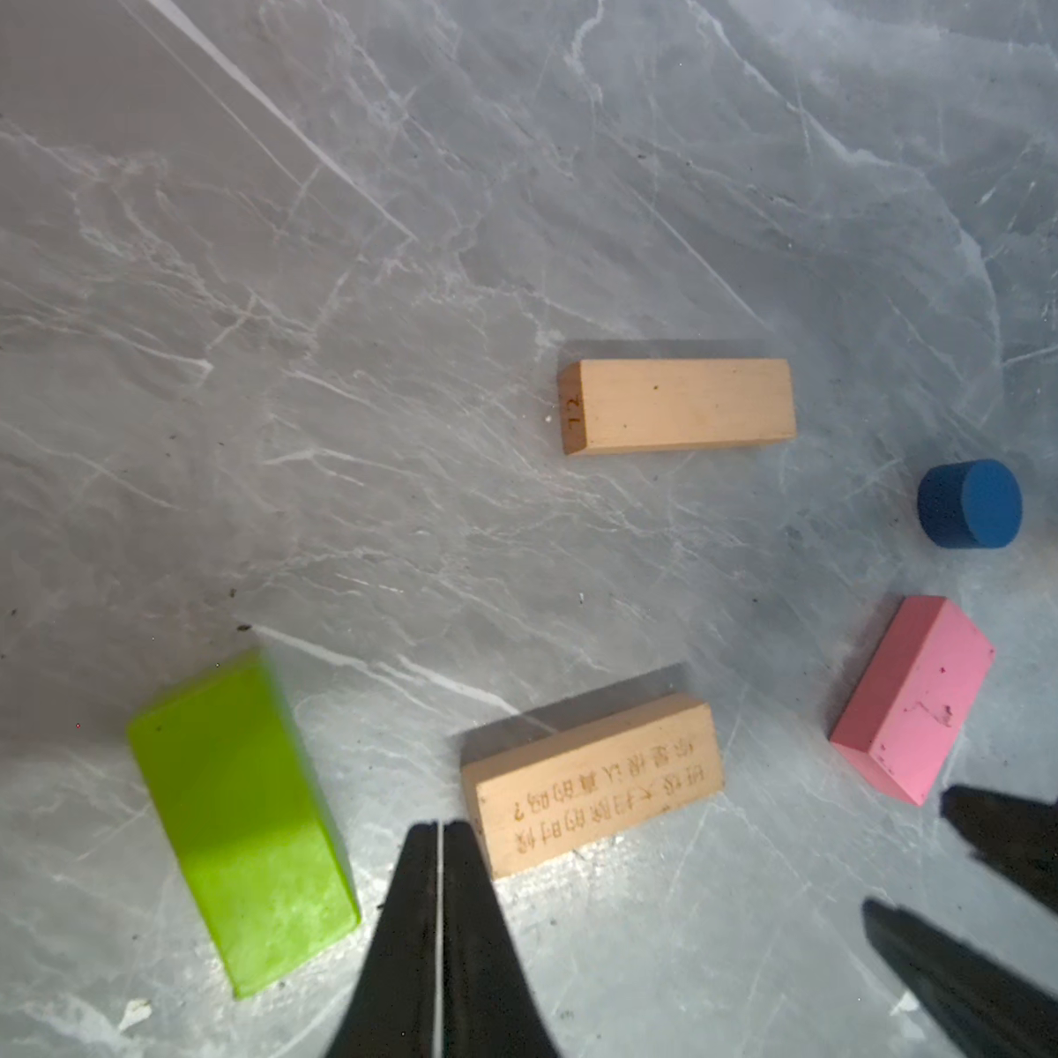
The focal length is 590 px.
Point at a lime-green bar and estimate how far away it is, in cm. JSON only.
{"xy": [219, 751], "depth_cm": 12.8}
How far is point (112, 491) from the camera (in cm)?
15.2
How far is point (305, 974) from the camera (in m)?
0.158
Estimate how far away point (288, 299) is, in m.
0.167
